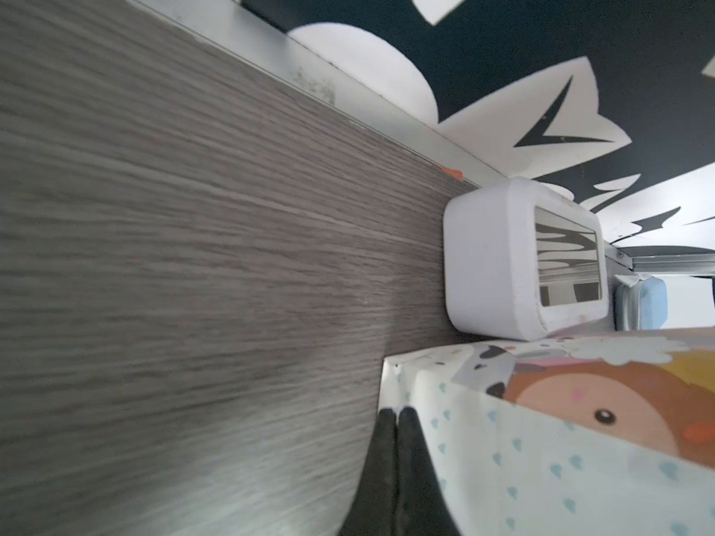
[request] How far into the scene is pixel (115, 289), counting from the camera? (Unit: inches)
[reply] The depth is 3.3in.
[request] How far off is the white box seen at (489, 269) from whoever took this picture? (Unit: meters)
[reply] About 0.141m from the camera.
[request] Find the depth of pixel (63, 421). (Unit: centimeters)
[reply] About 8.0cm from the camera.
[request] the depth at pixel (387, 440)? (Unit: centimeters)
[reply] 7.9cm, roughly.
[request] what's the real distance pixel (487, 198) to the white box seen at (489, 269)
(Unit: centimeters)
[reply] About 3.4cm apart.
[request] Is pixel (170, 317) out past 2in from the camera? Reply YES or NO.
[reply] YES
